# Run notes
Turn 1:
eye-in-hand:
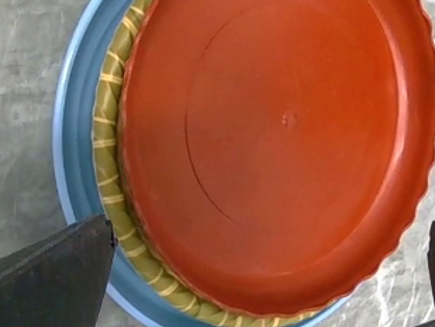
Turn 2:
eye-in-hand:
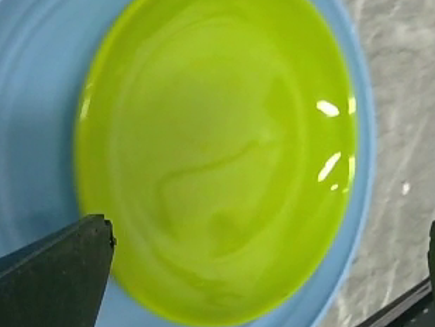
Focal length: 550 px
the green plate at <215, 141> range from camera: 23.8 cm
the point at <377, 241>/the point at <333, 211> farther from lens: The point at <377, 241>
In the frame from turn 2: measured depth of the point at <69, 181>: 20.3 cm
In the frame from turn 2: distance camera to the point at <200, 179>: 23.4 cm
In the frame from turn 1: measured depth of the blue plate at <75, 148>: 20.7 cm
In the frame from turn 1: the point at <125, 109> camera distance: 19.5 cm
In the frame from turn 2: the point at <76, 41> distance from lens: 19.9 cm
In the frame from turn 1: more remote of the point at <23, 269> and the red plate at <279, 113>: The red plate at <279, 113>
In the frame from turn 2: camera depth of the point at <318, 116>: 26.7 cm
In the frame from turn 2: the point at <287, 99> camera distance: 25.8 cm
